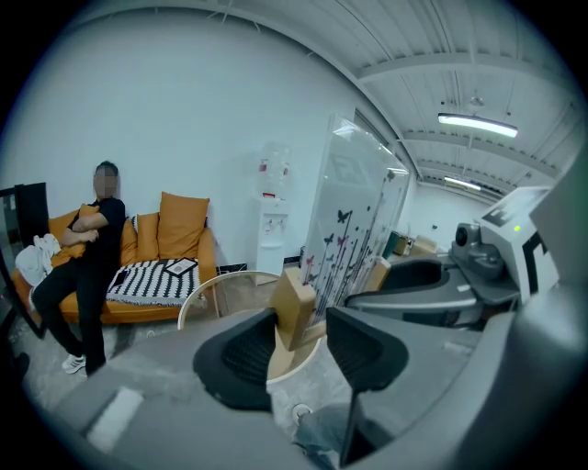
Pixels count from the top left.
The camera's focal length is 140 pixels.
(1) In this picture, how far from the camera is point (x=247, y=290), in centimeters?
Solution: 76.5 cm
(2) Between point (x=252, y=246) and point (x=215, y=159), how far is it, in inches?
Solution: 32.7 in
